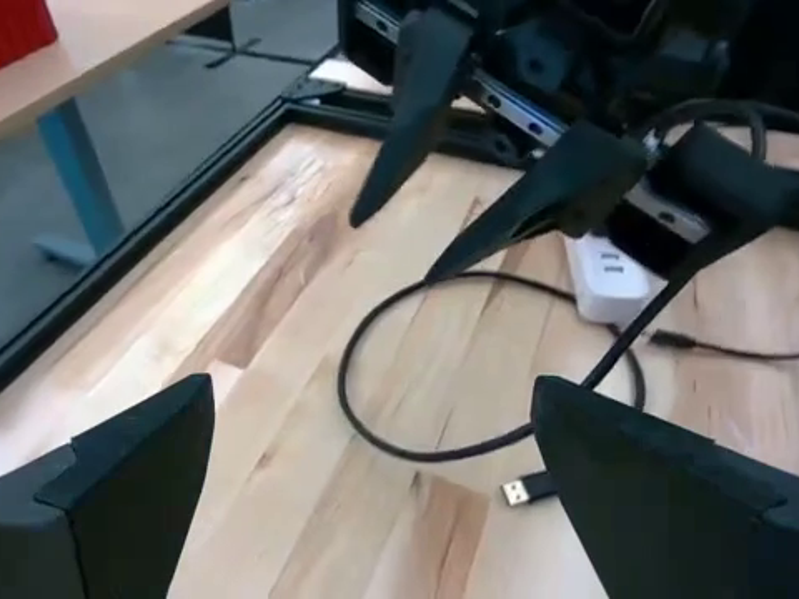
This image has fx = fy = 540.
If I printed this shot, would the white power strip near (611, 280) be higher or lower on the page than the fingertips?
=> higher
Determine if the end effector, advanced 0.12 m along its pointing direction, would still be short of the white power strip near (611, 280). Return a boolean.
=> true
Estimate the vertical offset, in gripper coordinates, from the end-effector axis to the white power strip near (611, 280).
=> 0.065 m down
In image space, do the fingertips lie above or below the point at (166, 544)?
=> above
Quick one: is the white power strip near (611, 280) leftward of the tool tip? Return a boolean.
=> false
